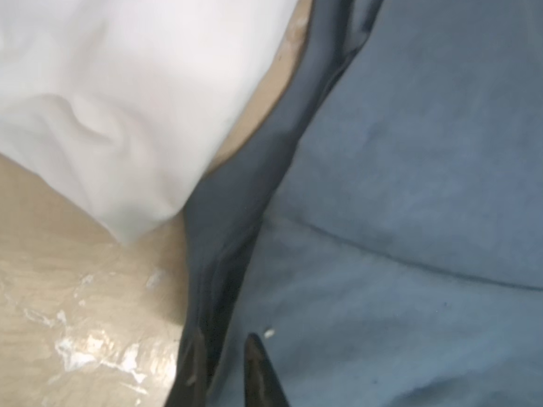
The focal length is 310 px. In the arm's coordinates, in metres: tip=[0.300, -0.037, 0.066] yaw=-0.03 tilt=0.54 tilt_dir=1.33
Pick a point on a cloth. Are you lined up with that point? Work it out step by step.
Cloth: at (459, 266)
Spot straight below the gripper: (209, 296)
Gap right in the image ≈ 0.111 m
Gap up in the image ≈ 0.012 m
Image right, in the arm's axes = (cos(yaw), sin(yaw)) = (cos(-0.03), sin(-0.03)) = (1.000, -0.030)
Image up, in the arm's axes = (-sin(yaw), cos(yaw)) = (0.030, 1.000)
Move = gap right × image right + gap up × image up = 0.111 × (1.000, -0.030) + 0.012 × (0.030, 1.000) = (0.111, 0.009) m
Goal = tip + move = (0.300, -0.037) + (0.111, 0.009) = (0.411, -0.028) m
Length of the move = √(0.111² + 0.009²) = 0.111 m
Lined up (within 0.02 m)? 0.111 ≥ 0.02, so no
